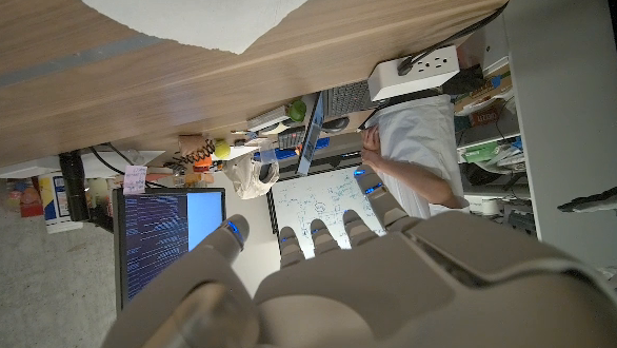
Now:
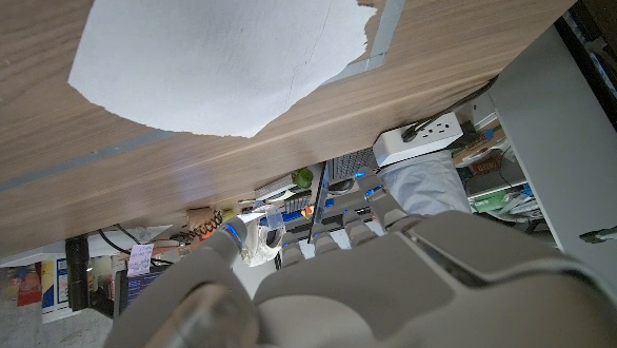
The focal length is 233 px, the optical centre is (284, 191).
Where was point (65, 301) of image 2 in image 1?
[67, 215]
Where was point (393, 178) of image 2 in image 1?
[386, 122]
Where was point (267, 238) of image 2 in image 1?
[260, 174]
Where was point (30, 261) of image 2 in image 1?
[26, 174]
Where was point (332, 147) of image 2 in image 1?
[326, 75]
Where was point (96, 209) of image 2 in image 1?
[86, 123]
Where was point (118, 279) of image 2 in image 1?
[115, 197]
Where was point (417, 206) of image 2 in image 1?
[406, 151]
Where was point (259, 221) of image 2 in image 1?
[253, 156]
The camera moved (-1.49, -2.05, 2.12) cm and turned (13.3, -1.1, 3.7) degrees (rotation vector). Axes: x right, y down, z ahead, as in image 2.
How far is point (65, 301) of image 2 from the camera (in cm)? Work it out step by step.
Match in image 1: (67, 215)
Lens distortion: small, but non-square pixels can throw off triangulation
Depth by eye ≈ 82.2 cm
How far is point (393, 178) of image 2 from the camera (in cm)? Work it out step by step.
Match in image 1: (386, 122)
Lens distortion: small
Corrected for the turn = (386, 122) rotated by (-13.3, 1.1, -3.7) degrees = (384, 171)
Shift in x = 384 - 393 = -9 px, too small to triangulate
Depth by eye ≈ 104.9 cm
